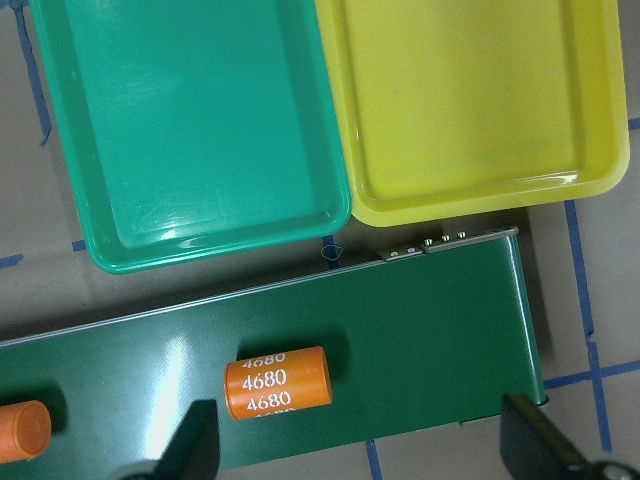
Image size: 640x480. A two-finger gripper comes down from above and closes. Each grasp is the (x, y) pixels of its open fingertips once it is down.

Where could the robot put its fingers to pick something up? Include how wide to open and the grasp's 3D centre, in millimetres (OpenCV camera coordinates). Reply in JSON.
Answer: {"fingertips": [[271, 340], [286, 416]], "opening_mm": 67, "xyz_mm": [-36, 116, 390]}

